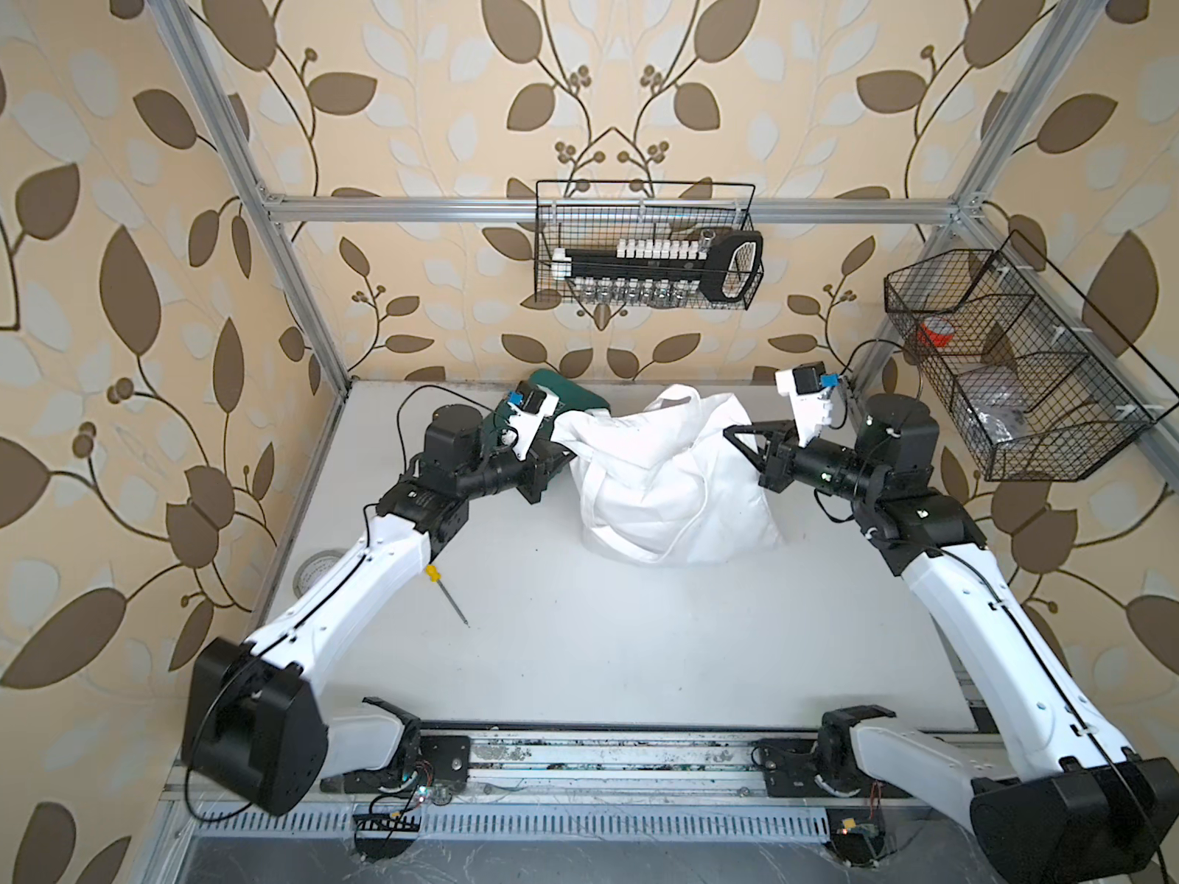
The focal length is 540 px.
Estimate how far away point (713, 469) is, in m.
0.728
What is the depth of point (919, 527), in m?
0.512
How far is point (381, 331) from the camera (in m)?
1.156
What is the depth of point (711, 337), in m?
1.173
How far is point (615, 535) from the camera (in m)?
0.835
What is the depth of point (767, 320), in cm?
112.9
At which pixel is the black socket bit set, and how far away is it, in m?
(726, 267), 0.852 m
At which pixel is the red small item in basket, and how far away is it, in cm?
(938, 331), 89.1 cm
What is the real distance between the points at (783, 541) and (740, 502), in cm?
19.6
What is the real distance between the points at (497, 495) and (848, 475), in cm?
40.6
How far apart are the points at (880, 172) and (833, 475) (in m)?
0.616
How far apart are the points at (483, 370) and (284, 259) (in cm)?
44.5
